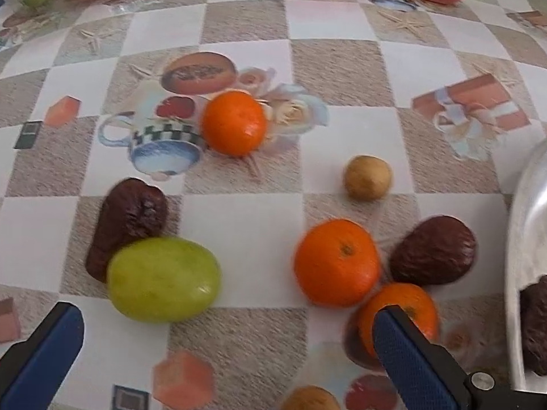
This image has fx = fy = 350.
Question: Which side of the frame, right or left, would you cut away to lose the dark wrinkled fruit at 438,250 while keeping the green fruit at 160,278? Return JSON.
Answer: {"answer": "right"}

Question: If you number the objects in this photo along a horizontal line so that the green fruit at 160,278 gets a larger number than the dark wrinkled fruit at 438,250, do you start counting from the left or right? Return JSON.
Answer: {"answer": "right"}

